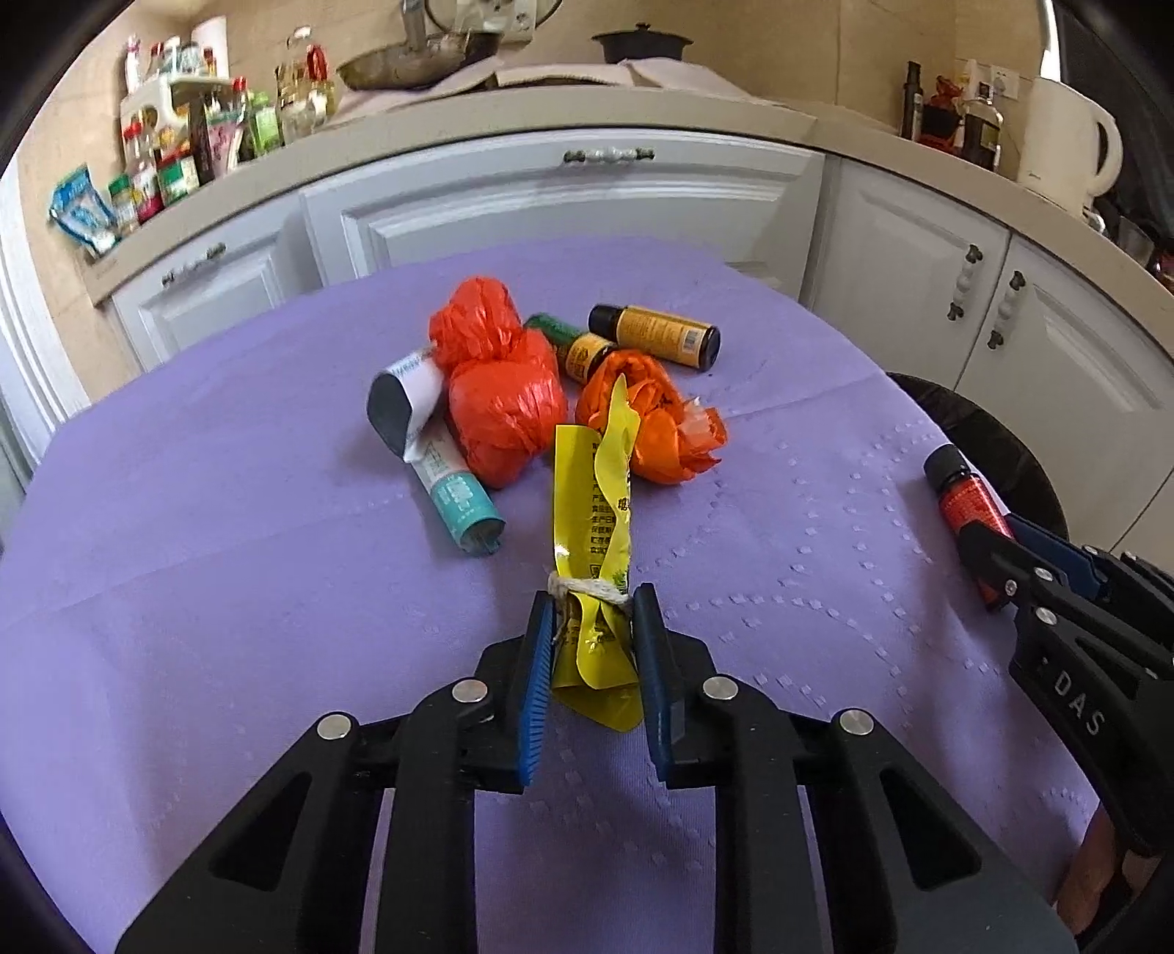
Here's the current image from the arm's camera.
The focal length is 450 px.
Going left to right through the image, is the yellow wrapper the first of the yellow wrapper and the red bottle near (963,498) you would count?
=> Yes.
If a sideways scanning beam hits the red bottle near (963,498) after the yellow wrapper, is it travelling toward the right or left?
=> Right.
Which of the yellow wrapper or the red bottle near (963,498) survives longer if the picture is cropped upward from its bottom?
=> The red bottle.
